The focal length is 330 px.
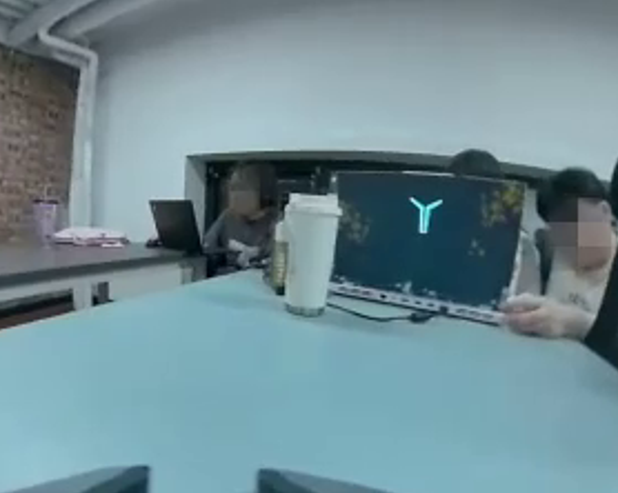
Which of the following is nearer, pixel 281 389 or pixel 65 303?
pixel 281 389

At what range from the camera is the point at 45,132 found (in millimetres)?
2121

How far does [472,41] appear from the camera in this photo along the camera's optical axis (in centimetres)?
177.6

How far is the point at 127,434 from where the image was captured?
0.559 ft

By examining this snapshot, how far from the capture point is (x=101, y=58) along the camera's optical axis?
230.6 centimetres

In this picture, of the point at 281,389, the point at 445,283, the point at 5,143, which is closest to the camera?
the point at 281,389

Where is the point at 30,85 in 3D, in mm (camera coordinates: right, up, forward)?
(-2043, 1372, 1938)

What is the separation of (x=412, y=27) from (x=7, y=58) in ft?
9.022

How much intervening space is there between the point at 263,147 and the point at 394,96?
82.3 centimetres

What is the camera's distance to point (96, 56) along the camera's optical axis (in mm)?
2092

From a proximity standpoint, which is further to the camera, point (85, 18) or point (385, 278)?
point (85, 18)

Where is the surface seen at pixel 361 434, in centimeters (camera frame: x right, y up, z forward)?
(4.3, -13.2, 22.3)

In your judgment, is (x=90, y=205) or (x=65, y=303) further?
(x=90, y=205)

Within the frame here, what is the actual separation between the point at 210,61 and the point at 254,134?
64.2 cm

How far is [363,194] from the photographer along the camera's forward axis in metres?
0.678

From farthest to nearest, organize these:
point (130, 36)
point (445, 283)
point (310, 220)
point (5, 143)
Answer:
1. point (130, 36)
2. point (5, 143)
3. point (445, 283)
4. point (310, 220)

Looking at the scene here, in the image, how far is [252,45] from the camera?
207.3cm

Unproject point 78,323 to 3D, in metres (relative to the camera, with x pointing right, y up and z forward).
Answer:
(-0.280, -0.091, 0.339)

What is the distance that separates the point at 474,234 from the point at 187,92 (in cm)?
218.0

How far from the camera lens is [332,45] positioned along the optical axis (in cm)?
197.2

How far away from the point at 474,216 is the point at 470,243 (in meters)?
0.048

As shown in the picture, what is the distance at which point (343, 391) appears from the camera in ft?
0.937

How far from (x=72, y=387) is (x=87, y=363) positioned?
0.158ft
